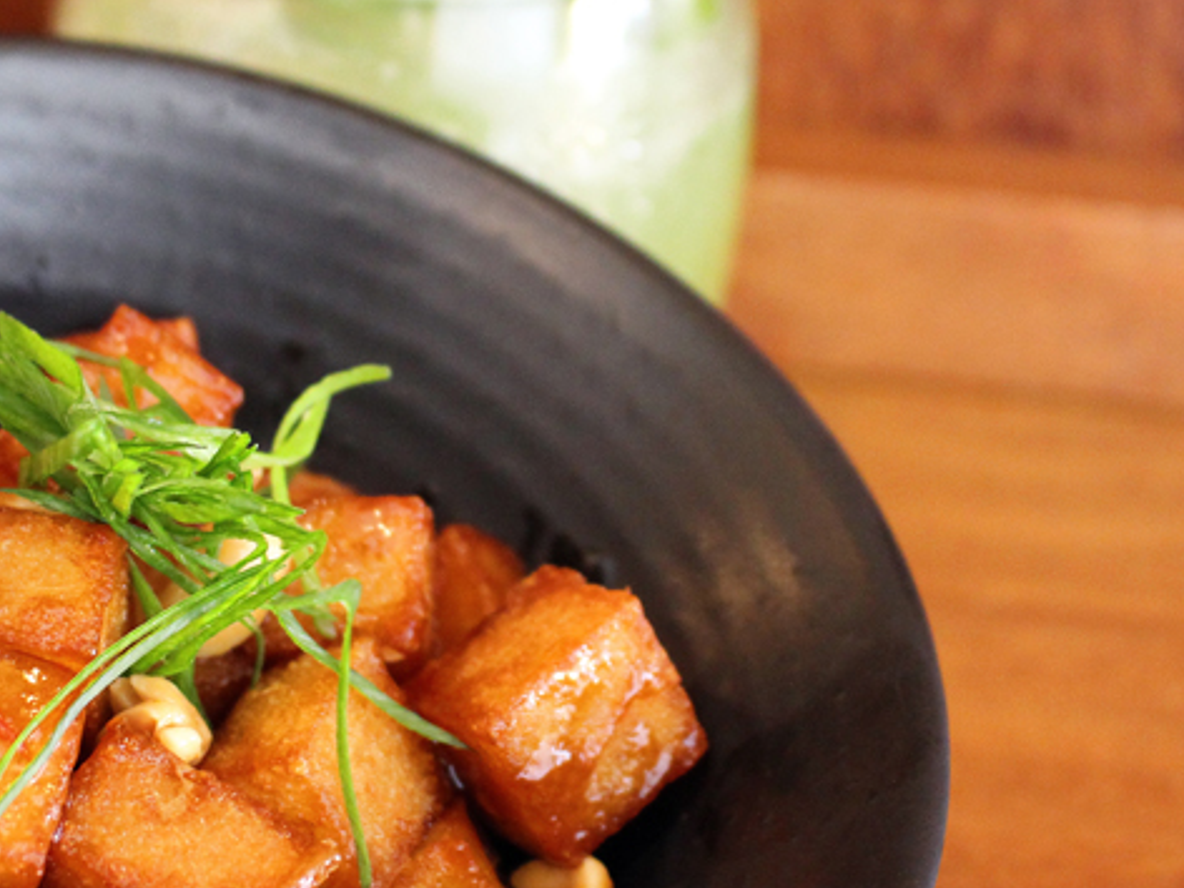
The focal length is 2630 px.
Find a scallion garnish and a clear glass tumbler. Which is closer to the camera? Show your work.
Scallion garnish: at (164, 530), depth ~ 26.0 cm
Clear glass tumbler: at (420, 46), depth ~ 34.8 cm
Compare the depths: 26.0 < 34.8
Answer: scallion garnish
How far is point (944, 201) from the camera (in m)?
0.459
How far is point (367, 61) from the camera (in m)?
0.349
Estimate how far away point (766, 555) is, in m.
0.279
